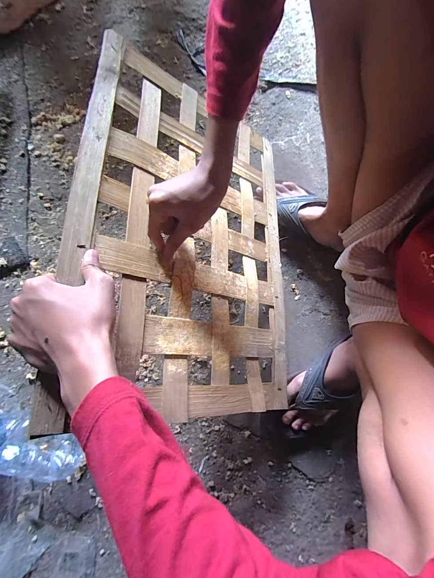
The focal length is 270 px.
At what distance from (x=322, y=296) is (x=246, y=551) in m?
0.473

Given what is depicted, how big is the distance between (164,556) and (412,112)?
0.396 metres

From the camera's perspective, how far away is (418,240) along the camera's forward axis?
0.279 metres

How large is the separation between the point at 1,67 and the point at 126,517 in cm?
99.0

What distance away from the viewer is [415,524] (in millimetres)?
162

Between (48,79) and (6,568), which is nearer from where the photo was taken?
(6,568)

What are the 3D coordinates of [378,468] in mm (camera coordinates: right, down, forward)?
(131, 145, 218)

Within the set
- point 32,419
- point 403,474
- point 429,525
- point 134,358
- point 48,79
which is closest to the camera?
point 429,525

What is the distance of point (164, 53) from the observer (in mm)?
674

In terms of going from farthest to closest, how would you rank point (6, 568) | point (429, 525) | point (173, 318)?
point (6, 568), point (173, 318), point (429, 525)

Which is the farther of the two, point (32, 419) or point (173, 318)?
point (173, 318)

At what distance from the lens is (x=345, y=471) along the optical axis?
494 mm

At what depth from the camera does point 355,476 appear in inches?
19.48

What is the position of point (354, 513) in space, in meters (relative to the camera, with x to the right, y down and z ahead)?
(0.248, 0.402, 0.483)

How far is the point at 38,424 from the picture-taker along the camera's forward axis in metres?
0.232

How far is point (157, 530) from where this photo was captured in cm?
14.6

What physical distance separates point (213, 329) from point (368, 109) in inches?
12.16

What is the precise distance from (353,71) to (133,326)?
0.340 meters

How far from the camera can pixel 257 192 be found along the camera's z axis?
558mm

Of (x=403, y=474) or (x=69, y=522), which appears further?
(x=69, y=522)

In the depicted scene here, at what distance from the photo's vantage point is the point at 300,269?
1.849ft

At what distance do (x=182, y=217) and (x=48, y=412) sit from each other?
0.768 ft

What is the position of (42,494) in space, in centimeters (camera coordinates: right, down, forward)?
(-30.3, 35.7, 46.6)
